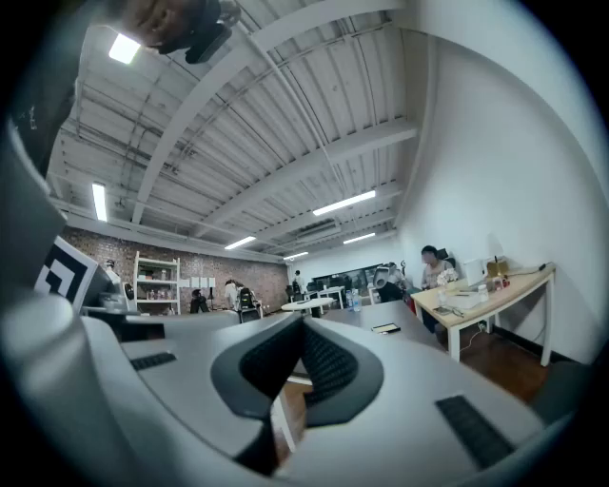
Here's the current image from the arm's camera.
Looking at this photo, what's the depth of the spot at pixel (287, 277)?
roughly 663 centimetres

How far apart are the spot at pixel (267, 160) and the spot at pixel (383, 180) in real space, point to point?
roughly 269 centimetres

Estimate how far from the lens the spot at pixel (379, 163) is.
roughly 251 centimetres

The spot at pixel (228, 185) vs the spot at pixel (351, 261), which is nearer the lens?
the spot at pixel (228, 185)

In this image, which is closer: the spot at pixel (383, 180) or the spot at pixel (267, 160)?
the spot at pixel (267, 160)

